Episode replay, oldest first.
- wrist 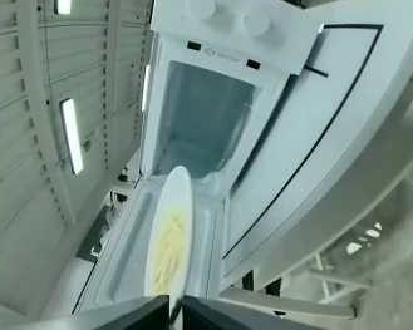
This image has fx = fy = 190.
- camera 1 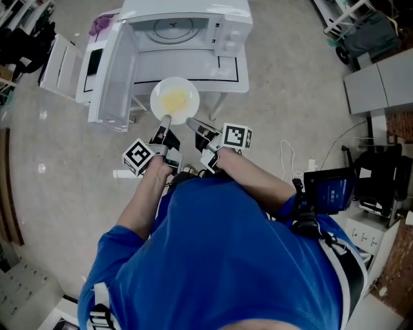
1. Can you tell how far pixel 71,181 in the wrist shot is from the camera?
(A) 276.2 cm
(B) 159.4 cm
A
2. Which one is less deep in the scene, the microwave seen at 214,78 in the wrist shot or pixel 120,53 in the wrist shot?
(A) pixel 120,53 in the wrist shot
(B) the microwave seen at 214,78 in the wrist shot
B
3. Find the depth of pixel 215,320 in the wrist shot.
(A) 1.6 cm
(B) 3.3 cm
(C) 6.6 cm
C
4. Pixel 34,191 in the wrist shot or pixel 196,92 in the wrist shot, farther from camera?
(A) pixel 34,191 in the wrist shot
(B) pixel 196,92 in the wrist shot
A
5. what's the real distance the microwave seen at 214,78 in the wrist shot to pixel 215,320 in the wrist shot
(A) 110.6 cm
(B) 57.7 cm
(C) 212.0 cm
B
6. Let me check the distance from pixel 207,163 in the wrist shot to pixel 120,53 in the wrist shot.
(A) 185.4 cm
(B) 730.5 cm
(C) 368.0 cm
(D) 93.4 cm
C
